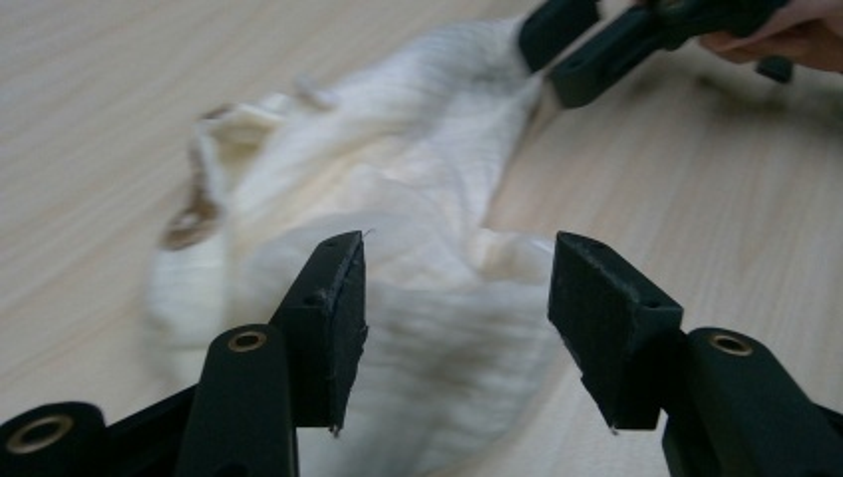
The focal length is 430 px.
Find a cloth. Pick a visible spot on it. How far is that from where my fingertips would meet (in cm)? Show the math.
Where the fingertips would meet: at (458, 267), depth ≈ 11.4 cm
Cloth: at (372, 154), depth ≈ 19.2 cm
Ahead = object depth - fingertip depth = 19.2 - 11.4 = 7.8 cm
Right of the fingertips ≈ -3.1 cm
Down from the fingertips ≈ -4.5 cm
Straight-line distance = √(ahead² + right² + down²) = √(7.8² + (-3.1)² + (-4.5)²) = 9.5 cm
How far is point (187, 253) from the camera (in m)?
0.149
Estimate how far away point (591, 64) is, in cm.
16.7
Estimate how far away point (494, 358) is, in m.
0.152
